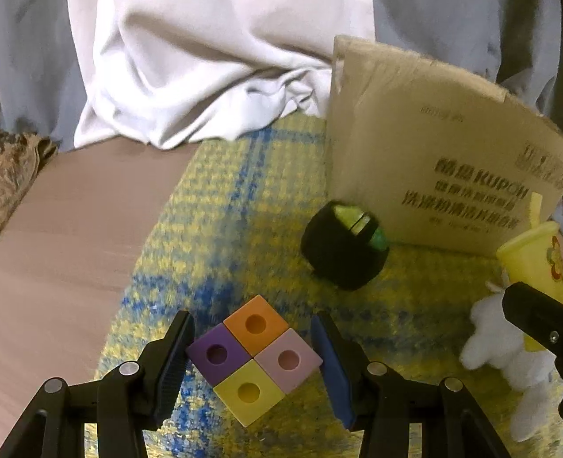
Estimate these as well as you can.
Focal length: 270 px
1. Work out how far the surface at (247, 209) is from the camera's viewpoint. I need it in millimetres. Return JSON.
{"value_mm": 262}
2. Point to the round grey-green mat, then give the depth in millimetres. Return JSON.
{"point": null, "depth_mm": null}
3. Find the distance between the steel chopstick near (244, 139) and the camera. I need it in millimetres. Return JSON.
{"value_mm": null}
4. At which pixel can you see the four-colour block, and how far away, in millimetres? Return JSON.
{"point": [254, 357], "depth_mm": 96}
